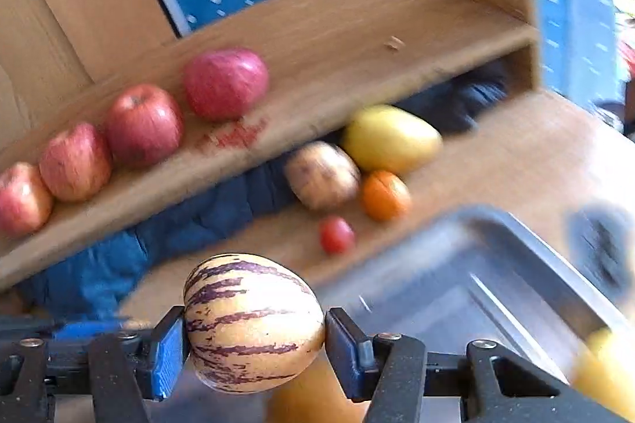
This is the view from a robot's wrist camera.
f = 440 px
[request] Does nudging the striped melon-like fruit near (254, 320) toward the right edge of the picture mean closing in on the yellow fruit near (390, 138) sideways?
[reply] yes
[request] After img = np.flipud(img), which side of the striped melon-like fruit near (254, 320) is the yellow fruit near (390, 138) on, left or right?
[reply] right
